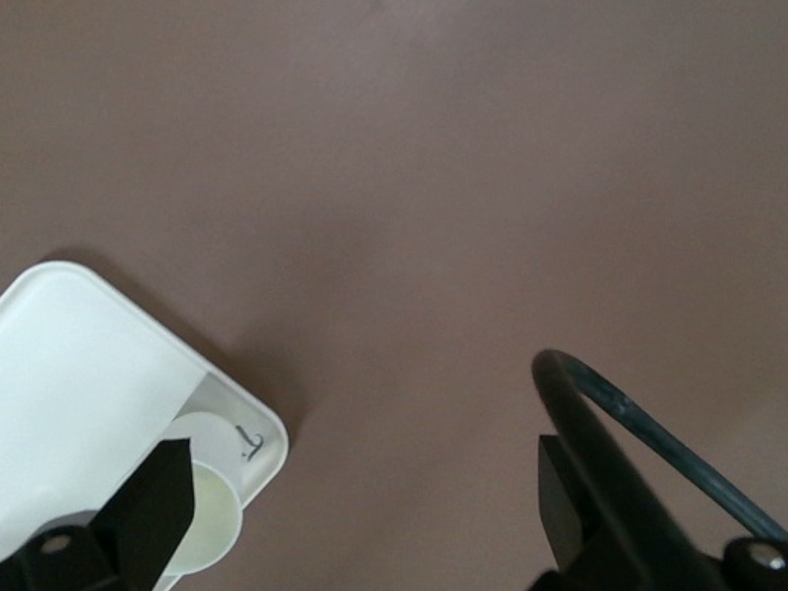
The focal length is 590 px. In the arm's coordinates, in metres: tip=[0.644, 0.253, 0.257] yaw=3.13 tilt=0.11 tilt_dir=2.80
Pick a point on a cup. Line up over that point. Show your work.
Cup: at (209, 538)
Where the gripper would land: (345, 261)
Gap right in the image ≈ -0.088 m
Gap up in the image ≈ -0.153 m
Image right, in the arm's axes = (cos(yaw), sin(yaw)) = (cos(3.13), sin(3.13)) = (-1.000, 0.012)
Image up, in the arm's axes = (-sin(yaw), cos(yaw)) = (-0.012, -1.000)
Move = gap right × image right + gap up × image up = -0.088 × (-1.000, 0.012) + (-0.153) × (-0.012, -1.000) = (0.090, 0.152) m
Goal = tip + move = (0.644, 0.253) + (0.090, 0.152) = (0.734, 0.405) m
Distance to move = √(0.090² + 0.152²) = 0.177 m
Lined up already (within 0.02 m)? 0.177 ≥ 0.02, so no
